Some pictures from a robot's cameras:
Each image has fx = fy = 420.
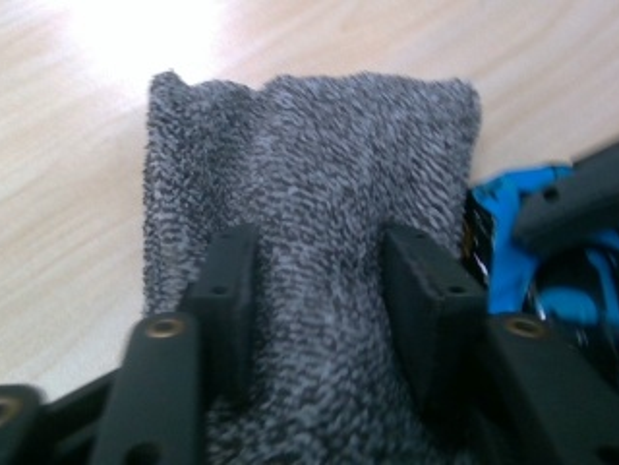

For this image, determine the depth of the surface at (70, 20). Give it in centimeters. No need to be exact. 16
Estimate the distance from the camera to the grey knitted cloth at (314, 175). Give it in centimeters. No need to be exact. 10
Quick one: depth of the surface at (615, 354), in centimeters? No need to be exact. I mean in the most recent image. 9
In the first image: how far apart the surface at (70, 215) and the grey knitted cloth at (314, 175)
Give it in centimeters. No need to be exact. 8
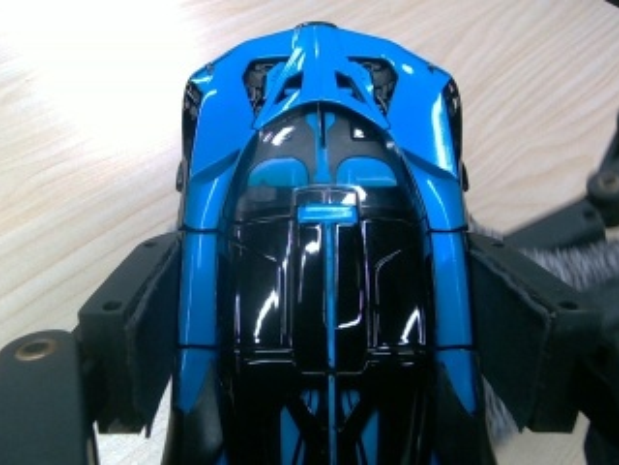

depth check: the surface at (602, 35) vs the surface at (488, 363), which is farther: surface at (602, 35)
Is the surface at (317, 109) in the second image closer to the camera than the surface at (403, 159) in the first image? Yes
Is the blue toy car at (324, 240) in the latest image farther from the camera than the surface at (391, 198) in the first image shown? No
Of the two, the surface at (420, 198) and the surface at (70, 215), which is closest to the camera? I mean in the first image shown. surface at (420, 198)
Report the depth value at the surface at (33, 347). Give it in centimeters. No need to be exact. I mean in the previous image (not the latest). 11
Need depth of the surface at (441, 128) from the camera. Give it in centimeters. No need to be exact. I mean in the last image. 9
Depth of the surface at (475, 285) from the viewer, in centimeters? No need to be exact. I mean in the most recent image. 8
